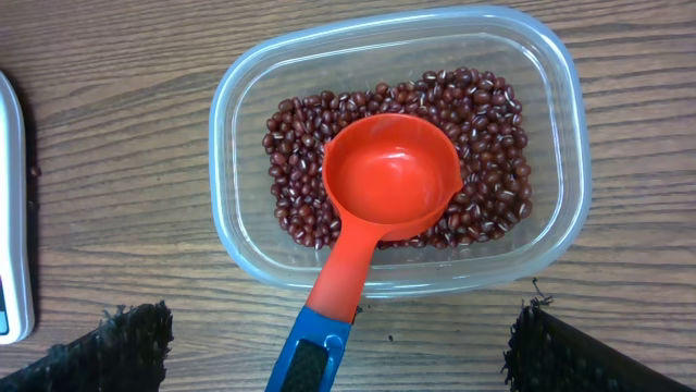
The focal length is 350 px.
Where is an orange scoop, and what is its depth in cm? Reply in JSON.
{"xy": [393, 179], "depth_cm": 18.2}
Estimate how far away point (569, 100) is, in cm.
13.9
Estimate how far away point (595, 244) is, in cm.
19.9
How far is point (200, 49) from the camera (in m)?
0.247
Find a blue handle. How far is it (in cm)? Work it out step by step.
Position in the image: (320, 332)
Edge pixels: (283, 347), (337, 369)
Size in pixels = sqrt((337 - 283)**2 + (369 - 347)**2) = 58 px
Actual size ~ 2.2 cm
Distance from the camera = focal length * actual size / size in pixels = 350 * 2.2 / 58 = 13.3 cm
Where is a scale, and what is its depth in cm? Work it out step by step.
Position in the image: (15, 288)
Edge pixels: (17, 96), (17, 341)
Size in pixels = 341 - 96 = 245 px
Actual size ~ 17.4 cm
Distance from the camera = focal length * actual size / size in pixels = 350 * 17.4 / 245 = 24.9 cm
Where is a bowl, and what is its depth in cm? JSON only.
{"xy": [342, 56], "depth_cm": 16.2}
